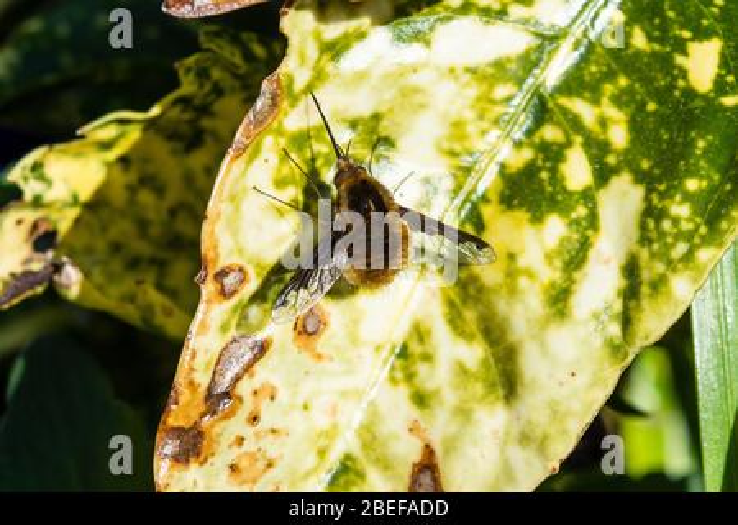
[request] Could you tell me the width of the dark-edged bee fly at (x=368, y=243) in cm?
[reply] 2.1 cm
[request] If I'm looking through this camera, how far away is the dark-edged bee fly at (x=368, y=243)?
A) 10.5 cm B) 34.9 cm C) 5.8 cm D) 19.2 cm
[reply] D
